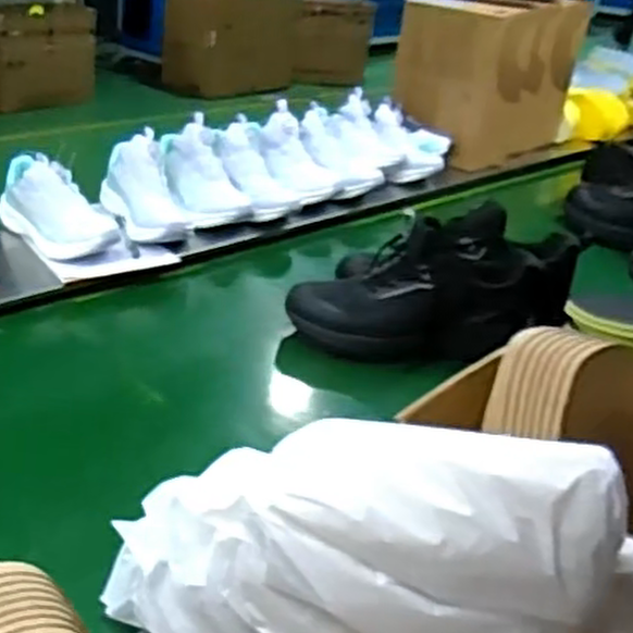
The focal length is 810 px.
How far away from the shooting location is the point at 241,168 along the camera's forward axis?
1355 mm

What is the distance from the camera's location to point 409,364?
1.06 m

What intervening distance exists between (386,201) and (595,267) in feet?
1.45

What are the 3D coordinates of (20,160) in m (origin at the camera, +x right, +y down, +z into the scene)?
(-0.449, -0.239, 1.186)

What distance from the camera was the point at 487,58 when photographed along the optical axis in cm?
160.9

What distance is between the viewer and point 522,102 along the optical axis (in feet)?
5.79

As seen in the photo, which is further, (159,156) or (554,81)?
(554,81)

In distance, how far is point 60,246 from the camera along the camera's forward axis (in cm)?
115.5

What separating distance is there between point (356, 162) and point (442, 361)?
542mm

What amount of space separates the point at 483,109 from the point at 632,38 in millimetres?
987

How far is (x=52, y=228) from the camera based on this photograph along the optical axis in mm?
1145

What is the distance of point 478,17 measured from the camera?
157.6 centimetres

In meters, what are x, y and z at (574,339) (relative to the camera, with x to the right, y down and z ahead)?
(0.187, 0.021, 0.673)

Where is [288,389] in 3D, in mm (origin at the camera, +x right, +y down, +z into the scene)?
(-37, 90, 986)

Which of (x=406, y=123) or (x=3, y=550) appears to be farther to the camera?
(x=406, y=123)

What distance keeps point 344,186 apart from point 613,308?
1.756ft

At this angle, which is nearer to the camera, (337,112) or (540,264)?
(540,264)

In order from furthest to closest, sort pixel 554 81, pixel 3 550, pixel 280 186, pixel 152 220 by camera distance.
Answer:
pixel 554 81, pixel 280 186, pixel 152 220, pixel 3 550

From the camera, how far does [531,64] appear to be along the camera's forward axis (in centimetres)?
170.7

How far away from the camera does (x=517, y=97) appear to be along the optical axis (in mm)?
1729

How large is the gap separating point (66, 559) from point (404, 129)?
1.17 meters

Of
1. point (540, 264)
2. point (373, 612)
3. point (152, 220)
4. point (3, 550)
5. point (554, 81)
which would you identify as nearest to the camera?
point (373, 612)

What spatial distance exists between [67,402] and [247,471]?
1.326 feet
